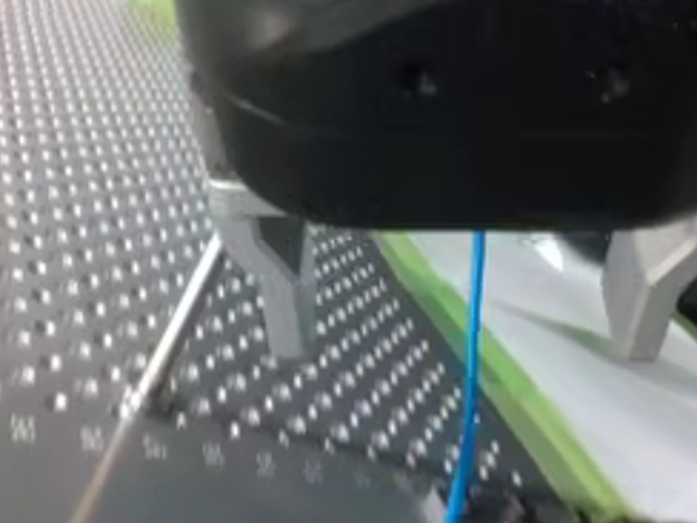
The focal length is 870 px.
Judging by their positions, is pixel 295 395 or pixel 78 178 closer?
pixel 295 395

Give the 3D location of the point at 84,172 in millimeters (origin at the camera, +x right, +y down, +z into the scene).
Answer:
(-130, -43, 439)

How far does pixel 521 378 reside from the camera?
1.588ft

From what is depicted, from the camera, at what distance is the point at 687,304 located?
2.912 feet

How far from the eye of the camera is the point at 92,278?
13.89 inches

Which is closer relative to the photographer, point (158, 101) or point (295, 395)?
point (295, 395)

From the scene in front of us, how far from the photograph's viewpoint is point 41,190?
1.319 ft

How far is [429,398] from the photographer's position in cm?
40.6

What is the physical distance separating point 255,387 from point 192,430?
0.152ft

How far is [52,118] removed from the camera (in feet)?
1.58

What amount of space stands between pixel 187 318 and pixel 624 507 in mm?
242

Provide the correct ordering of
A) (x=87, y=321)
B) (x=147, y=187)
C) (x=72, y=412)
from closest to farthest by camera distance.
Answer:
1. (x=72, y=412)
2. (x=87, y=321)
3. (x=147, y=187)

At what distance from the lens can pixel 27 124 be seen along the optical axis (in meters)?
0.46

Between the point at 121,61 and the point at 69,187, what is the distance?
0.845 feet

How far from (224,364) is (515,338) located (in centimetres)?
25.1

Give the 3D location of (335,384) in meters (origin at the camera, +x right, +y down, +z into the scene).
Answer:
(-0.006, 0.053, 0.372)

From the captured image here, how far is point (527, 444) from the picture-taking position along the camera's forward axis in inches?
16.26

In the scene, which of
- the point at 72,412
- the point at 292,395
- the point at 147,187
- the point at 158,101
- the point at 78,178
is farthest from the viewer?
the point at 158,101

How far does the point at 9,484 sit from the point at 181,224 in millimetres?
218

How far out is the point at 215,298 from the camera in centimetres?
38.9

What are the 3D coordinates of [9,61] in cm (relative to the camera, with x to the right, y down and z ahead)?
(-19.7, -11.7, 52.7)

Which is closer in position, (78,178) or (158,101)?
(78,178)

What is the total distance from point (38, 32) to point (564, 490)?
0.46 meters
